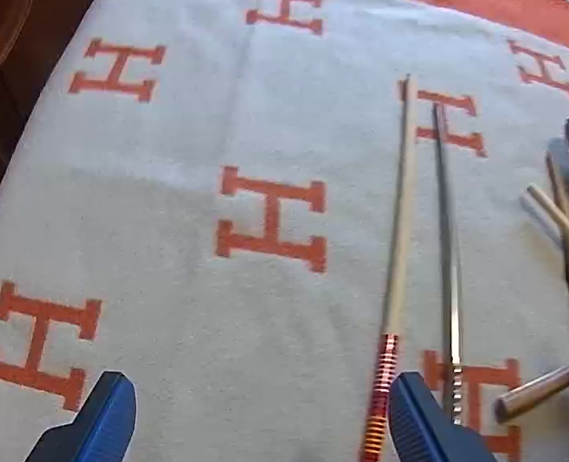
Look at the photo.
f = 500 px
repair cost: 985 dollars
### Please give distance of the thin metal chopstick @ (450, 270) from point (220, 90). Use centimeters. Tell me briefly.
14 cm

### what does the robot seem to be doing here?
reaching for a thin stick

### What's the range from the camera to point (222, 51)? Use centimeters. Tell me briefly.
26 cm from the camera.

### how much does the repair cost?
985 dollars

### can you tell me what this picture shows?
a gripper's two blue fingertips are over a pale cloth with orange-red h shapes, with a wooden stick, a metal stick and a few other items at the right edge.

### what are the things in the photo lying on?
they're on a pale cloth with a repeating orange-red letter h pattern.

